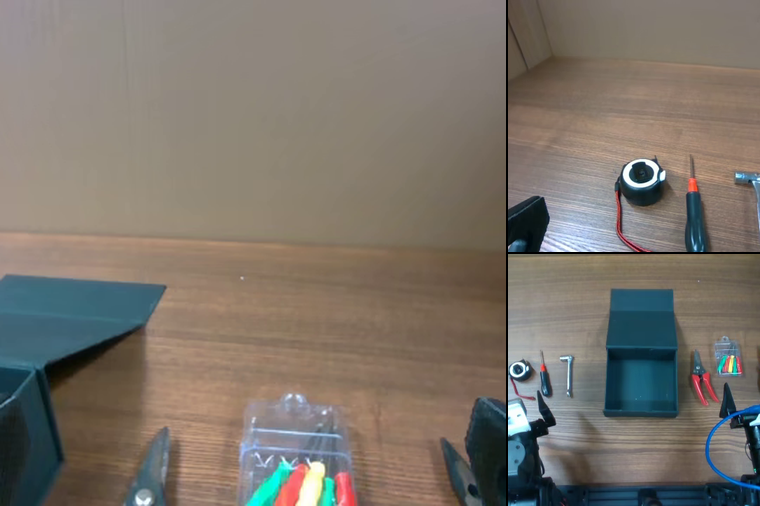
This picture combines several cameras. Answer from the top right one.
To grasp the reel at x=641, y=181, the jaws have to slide left.
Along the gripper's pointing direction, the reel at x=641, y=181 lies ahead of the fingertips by 13.9 centimeters.
